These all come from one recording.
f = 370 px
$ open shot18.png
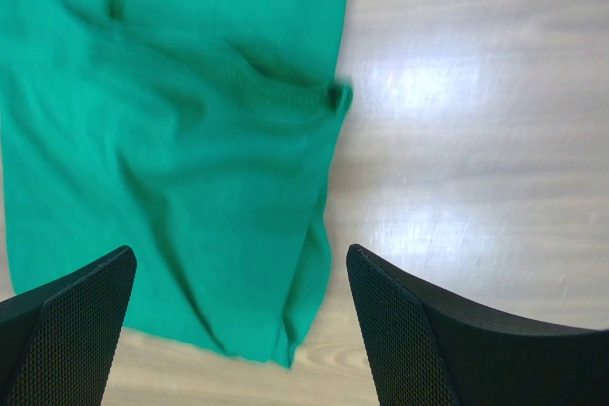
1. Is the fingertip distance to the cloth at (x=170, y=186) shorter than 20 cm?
Yes.
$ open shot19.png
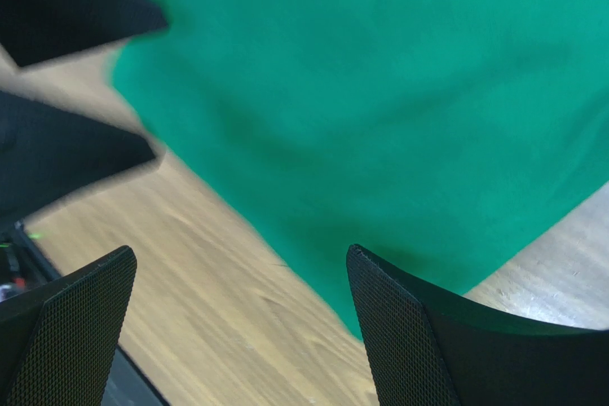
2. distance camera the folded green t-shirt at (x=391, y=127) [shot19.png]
Approximately 19.1 cm.
